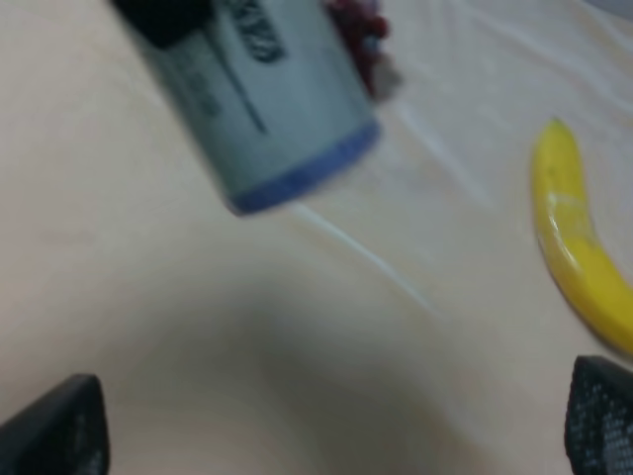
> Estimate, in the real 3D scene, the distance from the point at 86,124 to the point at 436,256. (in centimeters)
28cm
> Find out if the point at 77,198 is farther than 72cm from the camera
no
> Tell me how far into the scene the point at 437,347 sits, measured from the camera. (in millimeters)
384mm
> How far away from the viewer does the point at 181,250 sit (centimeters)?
41cm
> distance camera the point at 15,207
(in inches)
17in
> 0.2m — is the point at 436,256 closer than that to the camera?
no
